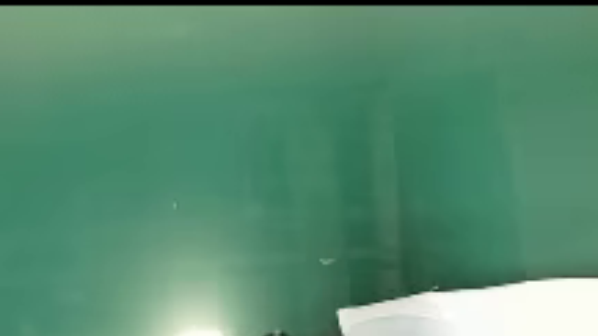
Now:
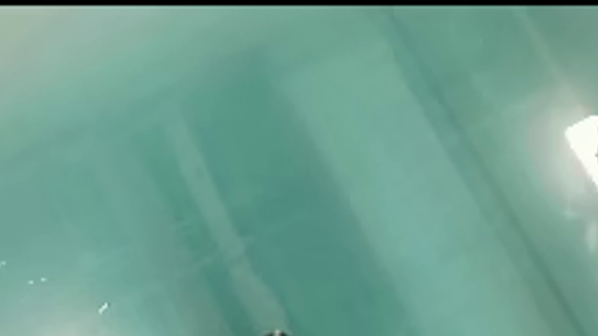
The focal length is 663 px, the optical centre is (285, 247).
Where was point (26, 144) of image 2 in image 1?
[421, 114]
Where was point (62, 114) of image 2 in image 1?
[462, 97]
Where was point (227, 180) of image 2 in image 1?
out of view
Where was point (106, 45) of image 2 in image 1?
[524, 46]
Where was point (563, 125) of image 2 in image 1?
out of view
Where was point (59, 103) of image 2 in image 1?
[463, 86]
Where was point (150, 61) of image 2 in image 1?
[561, 75]
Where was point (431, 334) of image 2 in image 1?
out of view
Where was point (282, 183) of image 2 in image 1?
out of view
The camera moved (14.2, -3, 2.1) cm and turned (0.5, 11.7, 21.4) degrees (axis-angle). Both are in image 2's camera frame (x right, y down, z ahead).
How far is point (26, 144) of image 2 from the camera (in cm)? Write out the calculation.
Match in image 1: (421, 114)
Lens distortion: small
With the camera's turn undone = (421, 114) rotated by (-0.5, -11.7, -21.4) degrees = (231, 107)
Parallax in x = 231 − 26 = 205 px
Pixels from centre = 231 − 285 = -54 px
Depth = (focal length × move right − pixels from centre × move ahead) ÷ parallax = (663 × 14.2 − (-54) × 2.1) ÷ 205 = (9414.6 − (-113.4)) ÷ 205 = 9528 ÷ 205 = 46.5 cm
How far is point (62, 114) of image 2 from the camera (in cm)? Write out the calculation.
Match in image 1: (462, 97)
Lens distortion: small
With the camera's turn undone = (462, 97) rotated by (-0.5, -11.7, -21.4) degrees = (262, 78)
Parallax in x = 262 − 62 = 200 px
Pixels from centre = 262 − 285 = -23 px
Depth = (focal length × move right − pixels from centre × move ahead) ÷ parallax = (663 × 14.2 − (-23) × 2.1) ÷ 200 = (9414.6 − (-48.3)) ÷ 200 = 9462.9 ÷ 200 = 47.3 cm
